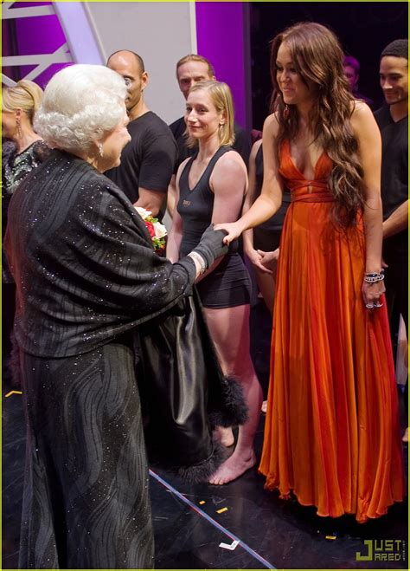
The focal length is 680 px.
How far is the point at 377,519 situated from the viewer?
292 centimetres

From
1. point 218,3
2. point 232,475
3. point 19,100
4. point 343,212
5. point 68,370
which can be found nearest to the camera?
point 68,370

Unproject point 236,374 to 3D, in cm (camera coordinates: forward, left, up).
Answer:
(321, -15, -42)

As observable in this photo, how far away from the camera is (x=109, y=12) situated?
496cm

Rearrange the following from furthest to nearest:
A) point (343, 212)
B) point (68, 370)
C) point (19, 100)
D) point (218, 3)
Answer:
point (218, 3), point (19, 100), point (343, 212), point (68, 370)

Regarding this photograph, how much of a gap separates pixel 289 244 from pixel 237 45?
137 inches

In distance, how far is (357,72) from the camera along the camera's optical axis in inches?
174

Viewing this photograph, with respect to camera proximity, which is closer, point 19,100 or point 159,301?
point 159,301

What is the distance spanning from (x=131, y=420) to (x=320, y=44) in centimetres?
155

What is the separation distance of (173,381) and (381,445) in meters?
1.10

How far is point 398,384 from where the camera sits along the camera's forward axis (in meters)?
4.21

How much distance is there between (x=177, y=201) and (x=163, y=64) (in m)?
2.05

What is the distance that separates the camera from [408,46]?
3170mm

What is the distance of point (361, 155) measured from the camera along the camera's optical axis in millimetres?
2635

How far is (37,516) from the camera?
2061 mm

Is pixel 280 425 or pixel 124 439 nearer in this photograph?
pixel 124 439

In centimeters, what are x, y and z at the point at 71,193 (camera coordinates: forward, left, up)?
(181, 36, 24)

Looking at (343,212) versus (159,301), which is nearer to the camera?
(159,301)

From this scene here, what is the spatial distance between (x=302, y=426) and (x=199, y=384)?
86cm

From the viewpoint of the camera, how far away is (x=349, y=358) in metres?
2.79

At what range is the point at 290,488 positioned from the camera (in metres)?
3.04

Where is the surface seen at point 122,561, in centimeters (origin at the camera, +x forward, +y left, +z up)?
(201, 24, -81)

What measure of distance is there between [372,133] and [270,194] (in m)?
0.53
